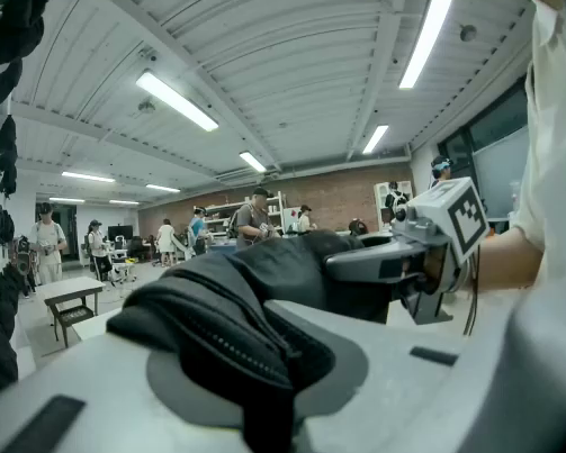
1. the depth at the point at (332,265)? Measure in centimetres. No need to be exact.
18 centimetres
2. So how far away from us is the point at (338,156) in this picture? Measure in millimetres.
4657 millimetres
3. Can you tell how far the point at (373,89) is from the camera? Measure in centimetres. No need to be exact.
173 centimetres
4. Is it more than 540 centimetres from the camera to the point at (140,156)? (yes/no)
no
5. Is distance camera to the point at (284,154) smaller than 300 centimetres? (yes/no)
no
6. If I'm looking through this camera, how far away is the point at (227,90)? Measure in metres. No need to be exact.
1.71 metres
